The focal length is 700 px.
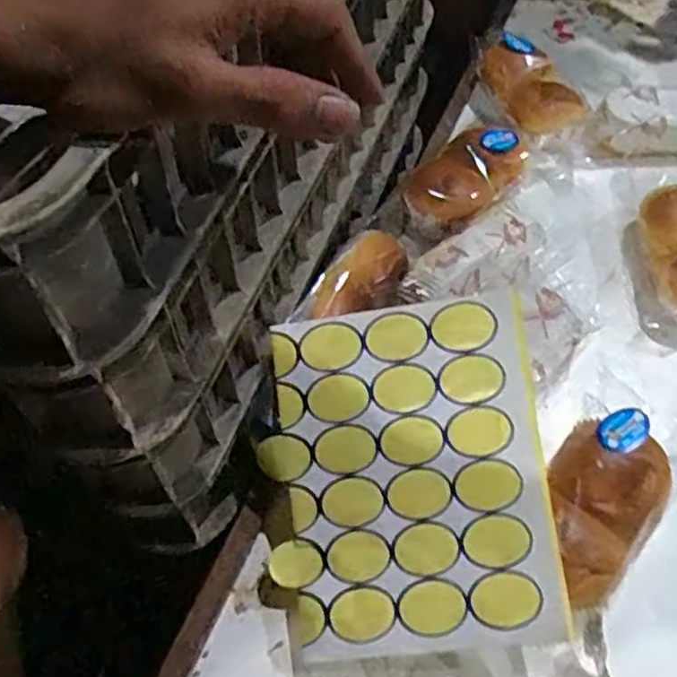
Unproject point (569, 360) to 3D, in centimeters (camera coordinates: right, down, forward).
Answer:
(18.1, 1.7, 54.3)

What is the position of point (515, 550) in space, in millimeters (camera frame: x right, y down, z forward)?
(109, 130, 434)

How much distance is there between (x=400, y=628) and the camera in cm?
43.4

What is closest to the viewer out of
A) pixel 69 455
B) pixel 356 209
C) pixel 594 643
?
pixel 69 455

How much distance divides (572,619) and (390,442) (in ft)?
0.496

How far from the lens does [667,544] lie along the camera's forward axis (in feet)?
1.582

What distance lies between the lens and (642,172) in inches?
26.46

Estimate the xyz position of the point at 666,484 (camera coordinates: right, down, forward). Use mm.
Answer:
(215, 96, 456)

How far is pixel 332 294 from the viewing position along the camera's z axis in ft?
1.694

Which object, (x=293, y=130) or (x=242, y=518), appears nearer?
(x=293, y=130)

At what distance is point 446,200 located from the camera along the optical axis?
60.8 cm

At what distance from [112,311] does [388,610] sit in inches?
10.27

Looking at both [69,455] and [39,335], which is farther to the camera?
[69,455]

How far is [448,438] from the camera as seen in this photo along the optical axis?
1.503ft

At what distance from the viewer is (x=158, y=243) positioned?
32.3 cm

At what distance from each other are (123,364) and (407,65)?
479mm

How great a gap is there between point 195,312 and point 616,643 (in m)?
0.339

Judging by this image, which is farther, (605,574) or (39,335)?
(605,574)

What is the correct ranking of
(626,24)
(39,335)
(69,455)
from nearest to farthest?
(39,335) < (69,455) < (626,24)

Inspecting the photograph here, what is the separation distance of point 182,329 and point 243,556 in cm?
19.5

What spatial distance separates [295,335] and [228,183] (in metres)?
0.150

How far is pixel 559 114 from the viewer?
672mm

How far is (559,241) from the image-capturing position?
0.599 meters
